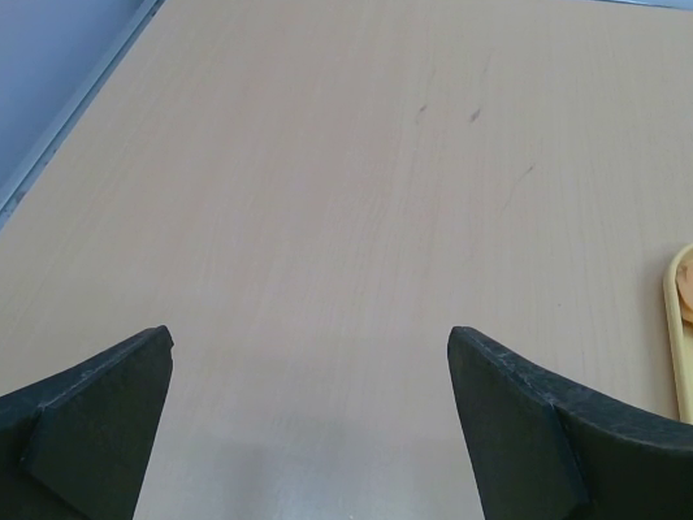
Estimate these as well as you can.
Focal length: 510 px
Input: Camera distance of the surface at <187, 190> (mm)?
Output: 294mm
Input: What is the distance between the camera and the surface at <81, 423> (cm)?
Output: 9.4cm
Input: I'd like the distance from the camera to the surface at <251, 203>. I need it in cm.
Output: 28.8cm
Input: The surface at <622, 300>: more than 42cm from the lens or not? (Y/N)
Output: N
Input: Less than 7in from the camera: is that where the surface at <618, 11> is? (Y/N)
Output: N
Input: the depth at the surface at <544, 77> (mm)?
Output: 354mm
